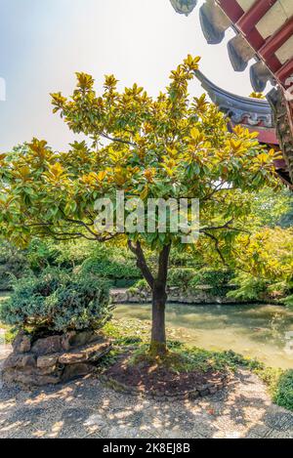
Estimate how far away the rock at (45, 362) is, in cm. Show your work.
Edge pixels: (36, 363), (57, 360)
Actual size ~ 26.4 cm
Size in pixels = sqrt((57 - 36)**2 + (363 - 360)**2) = 21 px
Focal length ~ 290 px
Distance = focal length * actual size / size in pixels = 290 * 26.4 / 21 = 364.6 cm
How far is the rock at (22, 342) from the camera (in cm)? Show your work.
Edge pixels: (21, 331), (21, 353)
Actual size ~ 30.8 cm
Size in pixels = 353 - 331 = 22 px
Distance = focal length * actual size / size in pixels = 290 * 30.8 / 22 = 406.0 cm
